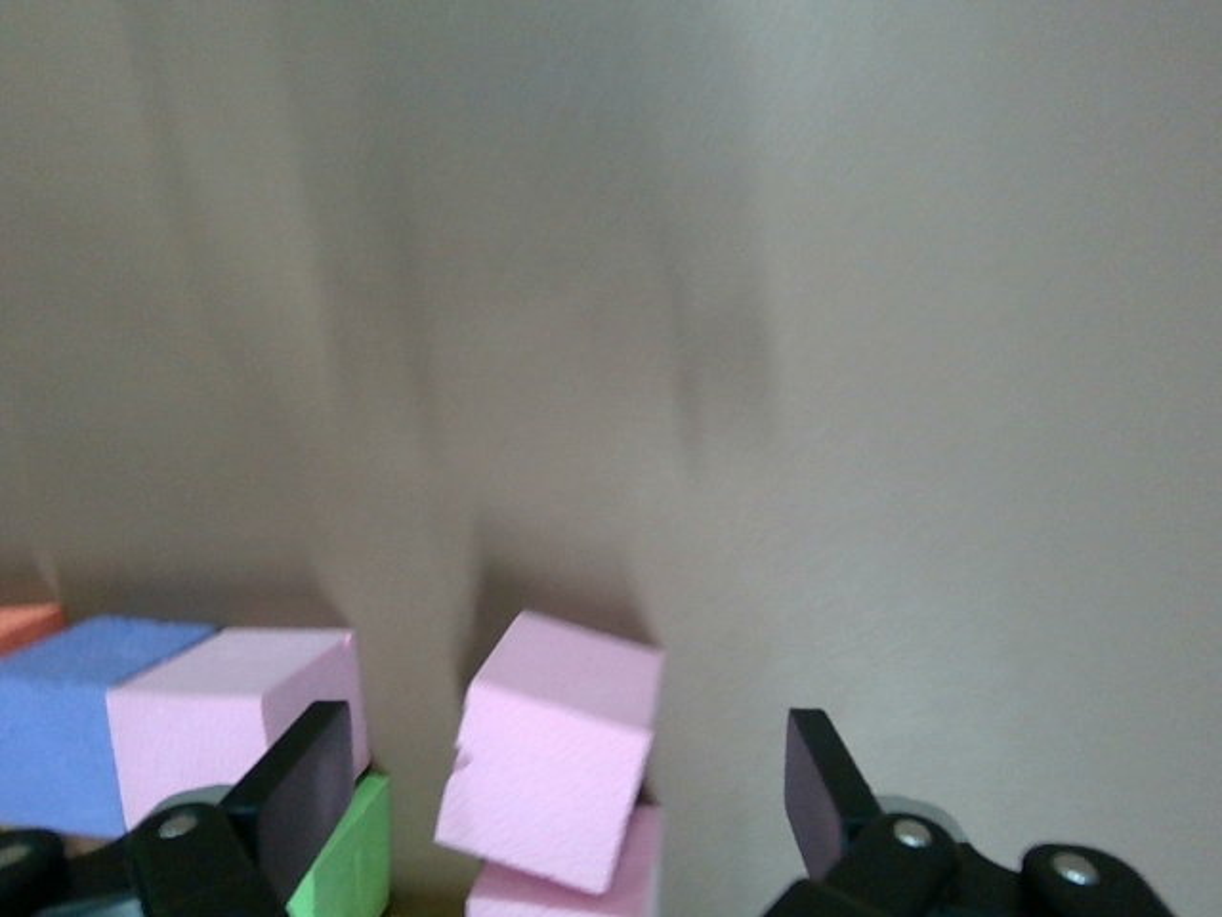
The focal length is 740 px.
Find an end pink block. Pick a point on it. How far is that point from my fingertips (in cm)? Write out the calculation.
Where the fingertips would meet: at (570, 746), depth ≈ 16.4 cm
End pink block: at (552, 751), depth ≈ 22.9 cm
Forward = object depth − fingertip depth = 22.9 − 16.4 = 6.5 cm
Right of the fingertips ≈ -1.0 cm
Down from the fingertips ≈ 2.6 cm
Distance = √(forward² + right² + down²) = √(6.5² + (-1.0)² + 2.6²) = 7.1 cm
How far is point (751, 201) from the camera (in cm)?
25.7
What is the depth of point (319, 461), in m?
0.294
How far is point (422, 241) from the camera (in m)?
0.275
